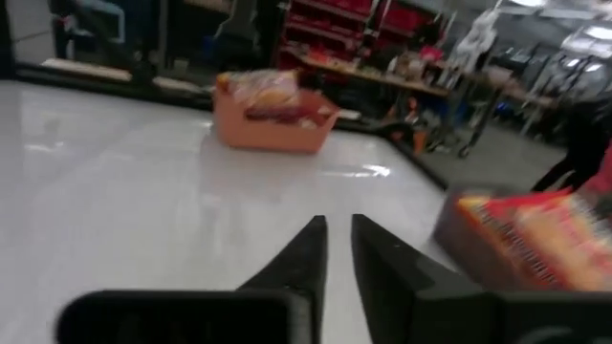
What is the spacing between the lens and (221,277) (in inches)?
10.25

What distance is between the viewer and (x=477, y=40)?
9.989ft

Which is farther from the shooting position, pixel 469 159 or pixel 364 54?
pixel 469 159

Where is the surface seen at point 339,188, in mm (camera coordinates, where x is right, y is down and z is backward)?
(48, 23, -456)

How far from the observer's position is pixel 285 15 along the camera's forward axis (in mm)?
3716

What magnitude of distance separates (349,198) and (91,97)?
0.458 meters

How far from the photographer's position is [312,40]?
3.797m

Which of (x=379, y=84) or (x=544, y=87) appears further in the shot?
(x=544, y=87)

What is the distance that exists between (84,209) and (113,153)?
0.120 meters

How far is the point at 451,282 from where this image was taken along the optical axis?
0.060 m

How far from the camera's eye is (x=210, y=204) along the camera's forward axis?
0.344 meters

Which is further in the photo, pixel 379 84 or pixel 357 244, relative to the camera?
pixel 379 84

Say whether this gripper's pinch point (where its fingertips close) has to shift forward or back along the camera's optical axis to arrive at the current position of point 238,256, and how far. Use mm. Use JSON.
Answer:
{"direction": "forward", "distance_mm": 177}

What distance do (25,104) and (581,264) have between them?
0.682m

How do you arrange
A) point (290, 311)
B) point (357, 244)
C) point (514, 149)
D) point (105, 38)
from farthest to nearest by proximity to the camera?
point (514, 149)
point (105, 38)
point (357, 244)
point (290, 311)

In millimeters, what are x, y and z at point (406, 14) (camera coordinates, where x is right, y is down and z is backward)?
(1237, -1967, -3826)

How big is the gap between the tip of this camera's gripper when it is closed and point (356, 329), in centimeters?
17.9

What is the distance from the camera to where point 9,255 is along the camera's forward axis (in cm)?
22.5

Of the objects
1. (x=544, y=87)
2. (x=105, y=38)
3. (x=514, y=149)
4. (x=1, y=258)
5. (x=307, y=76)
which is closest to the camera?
(x=1, y=258)

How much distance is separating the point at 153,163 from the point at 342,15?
385.1 centimetres

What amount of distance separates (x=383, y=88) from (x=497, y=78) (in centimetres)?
123.0

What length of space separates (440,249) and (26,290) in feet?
1.298

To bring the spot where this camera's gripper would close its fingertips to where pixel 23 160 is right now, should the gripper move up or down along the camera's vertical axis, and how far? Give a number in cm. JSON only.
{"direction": "up", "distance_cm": 3.2}

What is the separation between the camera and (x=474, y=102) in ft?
11.729

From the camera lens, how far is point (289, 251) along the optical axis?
7.5cm

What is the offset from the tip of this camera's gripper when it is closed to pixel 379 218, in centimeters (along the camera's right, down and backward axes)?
(8.5, 4.2, -30.5)

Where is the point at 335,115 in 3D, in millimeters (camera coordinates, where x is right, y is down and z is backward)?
(46, -96, -514)
